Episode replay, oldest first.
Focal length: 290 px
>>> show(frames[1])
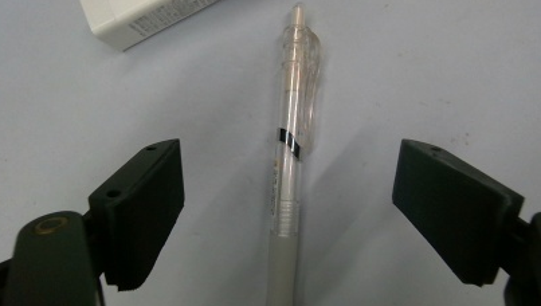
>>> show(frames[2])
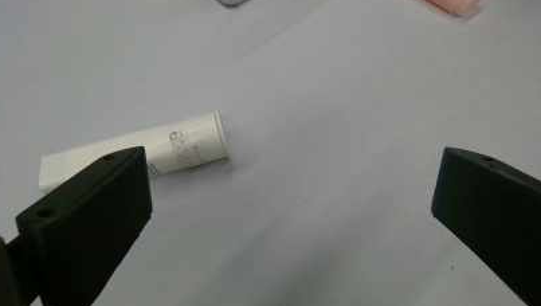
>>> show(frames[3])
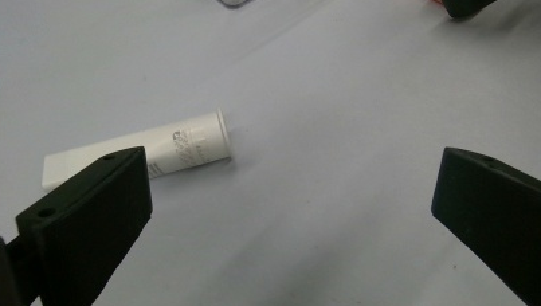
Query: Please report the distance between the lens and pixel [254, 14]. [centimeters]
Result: about 21.8 centimeters
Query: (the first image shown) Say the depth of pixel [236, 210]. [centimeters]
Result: about 13.1 centimeters
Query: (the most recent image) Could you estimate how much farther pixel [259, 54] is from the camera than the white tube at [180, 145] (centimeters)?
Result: about 5.9 centimeters
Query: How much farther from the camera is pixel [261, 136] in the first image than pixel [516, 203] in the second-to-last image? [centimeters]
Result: 6.5 centimeters
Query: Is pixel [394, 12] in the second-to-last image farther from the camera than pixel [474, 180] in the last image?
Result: yes
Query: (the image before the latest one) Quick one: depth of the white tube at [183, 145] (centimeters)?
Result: about 13.8 centimeters
